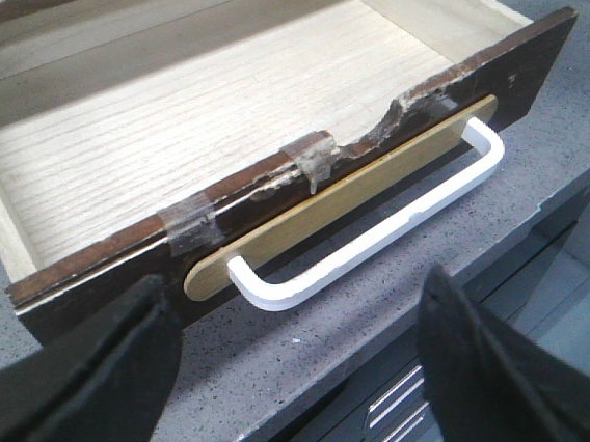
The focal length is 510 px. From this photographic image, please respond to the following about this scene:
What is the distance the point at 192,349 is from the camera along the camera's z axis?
0.36 meters

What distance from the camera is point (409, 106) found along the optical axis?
23.6cm

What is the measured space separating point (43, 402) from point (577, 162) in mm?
494

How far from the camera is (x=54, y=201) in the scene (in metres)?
0.28

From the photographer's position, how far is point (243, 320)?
0.37m

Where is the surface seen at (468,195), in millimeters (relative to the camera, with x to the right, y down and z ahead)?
(151, -22, 440)

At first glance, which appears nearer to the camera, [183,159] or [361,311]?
[183,159]

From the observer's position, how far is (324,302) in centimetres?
37.9

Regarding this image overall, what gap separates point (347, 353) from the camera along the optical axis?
1.161ft

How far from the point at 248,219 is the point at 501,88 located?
0.555 feet

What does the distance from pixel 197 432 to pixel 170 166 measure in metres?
0.17

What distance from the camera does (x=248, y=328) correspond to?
1.203ft

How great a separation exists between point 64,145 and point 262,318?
6.87 inches

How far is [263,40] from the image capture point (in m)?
0.38

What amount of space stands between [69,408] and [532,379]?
65 mm

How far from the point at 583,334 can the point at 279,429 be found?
1147mm

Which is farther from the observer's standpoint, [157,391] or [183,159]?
[183,159]

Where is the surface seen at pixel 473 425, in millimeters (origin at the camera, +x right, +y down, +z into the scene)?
(31, 35, 90)

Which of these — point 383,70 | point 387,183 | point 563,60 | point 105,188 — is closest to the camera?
point 387,183

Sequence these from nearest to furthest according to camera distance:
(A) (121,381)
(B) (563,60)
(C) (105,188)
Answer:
(A) (121,381)
(C) (105,188)
(B) (563,60)

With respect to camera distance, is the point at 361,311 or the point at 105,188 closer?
the point at 105,188

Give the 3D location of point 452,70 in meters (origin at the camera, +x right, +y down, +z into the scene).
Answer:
(0.078, -0.075, 0.248)

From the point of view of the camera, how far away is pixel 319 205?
0.772 ft
